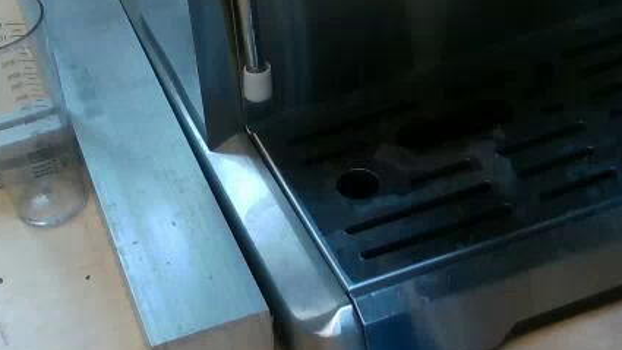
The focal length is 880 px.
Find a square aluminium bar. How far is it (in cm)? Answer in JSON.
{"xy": [148, 217], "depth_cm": 40.2}
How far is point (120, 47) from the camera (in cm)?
49.4
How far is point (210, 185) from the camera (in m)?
0.421
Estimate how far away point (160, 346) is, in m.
0.356
